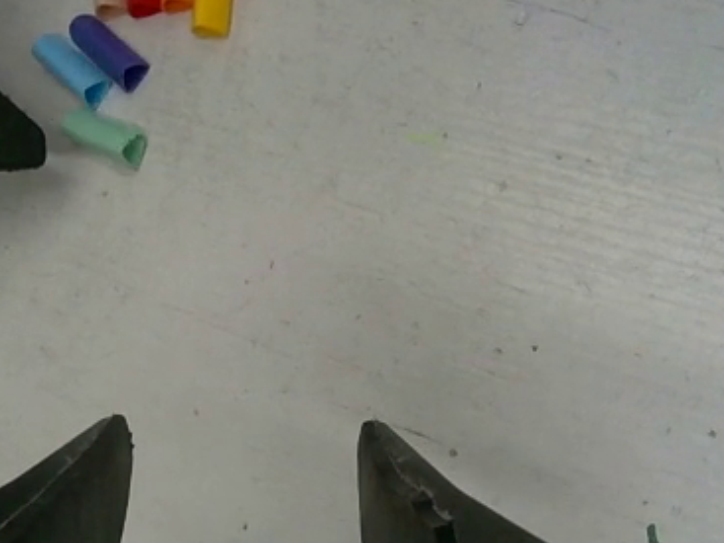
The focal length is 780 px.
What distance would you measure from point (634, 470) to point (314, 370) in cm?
10.2

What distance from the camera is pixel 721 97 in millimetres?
231

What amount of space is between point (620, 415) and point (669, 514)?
31 millimetres

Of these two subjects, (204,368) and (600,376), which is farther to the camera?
(204,368)

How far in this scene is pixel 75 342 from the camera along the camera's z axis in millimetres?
281

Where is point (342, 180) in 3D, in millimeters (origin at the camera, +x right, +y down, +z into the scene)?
(-7, -29, 257)

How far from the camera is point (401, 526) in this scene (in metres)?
0.10

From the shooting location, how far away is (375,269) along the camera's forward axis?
253 millimetres

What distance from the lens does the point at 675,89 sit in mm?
234

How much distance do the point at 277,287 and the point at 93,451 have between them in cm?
14.7

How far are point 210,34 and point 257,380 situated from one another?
0.389ft

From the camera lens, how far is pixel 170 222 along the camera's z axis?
272 mm

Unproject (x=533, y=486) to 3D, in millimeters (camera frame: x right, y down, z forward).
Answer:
(52, 66, 238)

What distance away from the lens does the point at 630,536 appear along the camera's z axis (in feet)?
0.76

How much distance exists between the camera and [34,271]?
287 millimetres

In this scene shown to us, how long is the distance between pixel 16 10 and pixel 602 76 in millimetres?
212

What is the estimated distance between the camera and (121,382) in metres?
0.28

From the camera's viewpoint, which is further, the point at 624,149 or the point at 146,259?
the point at 146,259

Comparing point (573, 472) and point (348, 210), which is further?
point (348, 210)

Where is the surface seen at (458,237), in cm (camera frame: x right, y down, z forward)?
(2.9, -1.0, 24.7)

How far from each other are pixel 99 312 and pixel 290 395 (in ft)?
0.26
